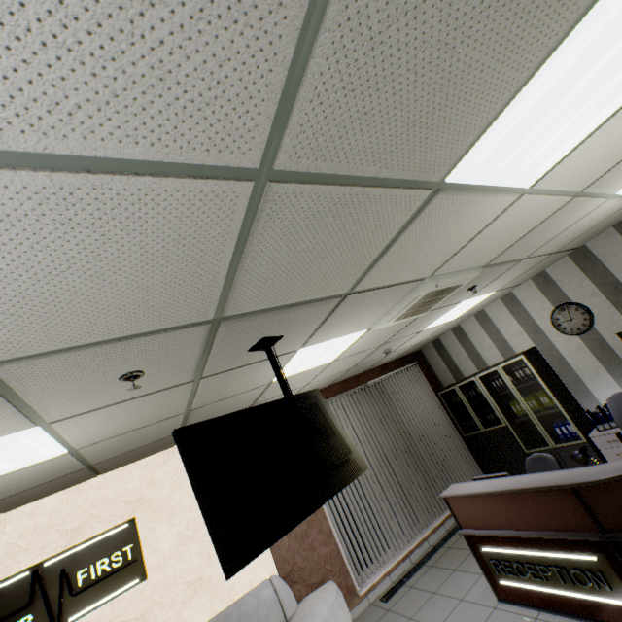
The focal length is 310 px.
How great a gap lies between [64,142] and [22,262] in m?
0.45

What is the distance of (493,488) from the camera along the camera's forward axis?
11.2 feet

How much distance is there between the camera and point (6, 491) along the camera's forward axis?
9.84ft

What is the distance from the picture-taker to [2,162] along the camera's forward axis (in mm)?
722

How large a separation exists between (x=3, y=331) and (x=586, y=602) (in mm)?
4809

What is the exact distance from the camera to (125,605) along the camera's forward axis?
12.5ft

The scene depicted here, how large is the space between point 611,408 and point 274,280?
555 cm

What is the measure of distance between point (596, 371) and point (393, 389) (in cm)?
352

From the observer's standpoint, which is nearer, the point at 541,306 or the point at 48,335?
the point at 48,335

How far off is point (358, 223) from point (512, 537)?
153 inches

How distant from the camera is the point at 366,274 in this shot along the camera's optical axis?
86.8 inches

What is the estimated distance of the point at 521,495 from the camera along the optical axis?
3168 mm

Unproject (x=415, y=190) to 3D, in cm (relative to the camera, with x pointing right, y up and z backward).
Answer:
(52, 60, -155)

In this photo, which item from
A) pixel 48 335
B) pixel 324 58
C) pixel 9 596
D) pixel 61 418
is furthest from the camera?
pixel 9 596

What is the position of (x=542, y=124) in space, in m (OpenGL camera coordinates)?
(1.14, 0.91, -1.53)

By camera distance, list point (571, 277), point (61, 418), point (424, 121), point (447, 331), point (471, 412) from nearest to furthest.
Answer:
point (424, 121)
point (61, 418)
point (571, 277)
point (471, 412)
point (447, 331)

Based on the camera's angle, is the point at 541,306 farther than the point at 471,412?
No

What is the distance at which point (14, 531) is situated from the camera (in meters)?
3.76

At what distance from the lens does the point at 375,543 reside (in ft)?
17.9

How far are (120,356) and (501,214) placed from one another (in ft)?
8.93

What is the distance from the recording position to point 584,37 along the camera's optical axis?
115cm

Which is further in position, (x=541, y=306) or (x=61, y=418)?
(x=541, y=306)

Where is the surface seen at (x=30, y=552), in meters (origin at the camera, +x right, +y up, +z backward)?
(-3.36, -2.89, -3.72)
